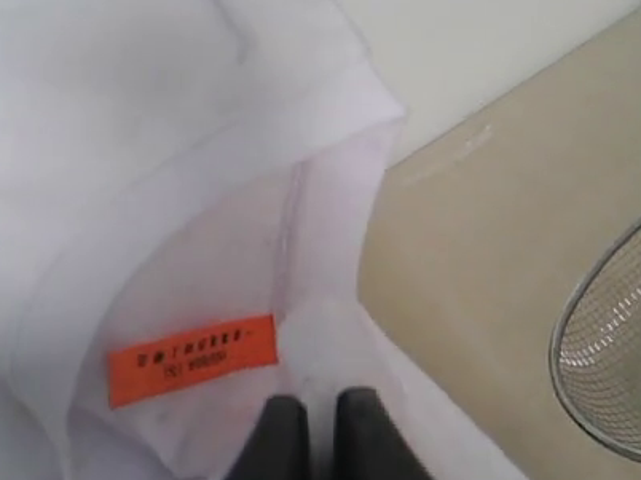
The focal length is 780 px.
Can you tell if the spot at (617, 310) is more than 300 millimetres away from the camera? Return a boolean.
True
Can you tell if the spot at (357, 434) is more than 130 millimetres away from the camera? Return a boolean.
False
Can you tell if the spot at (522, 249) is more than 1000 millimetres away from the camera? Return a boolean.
False
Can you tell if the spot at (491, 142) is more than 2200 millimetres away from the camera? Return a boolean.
False
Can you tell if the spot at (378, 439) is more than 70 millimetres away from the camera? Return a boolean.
True
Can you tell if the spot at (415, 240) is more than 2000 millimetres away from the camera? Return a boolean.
False
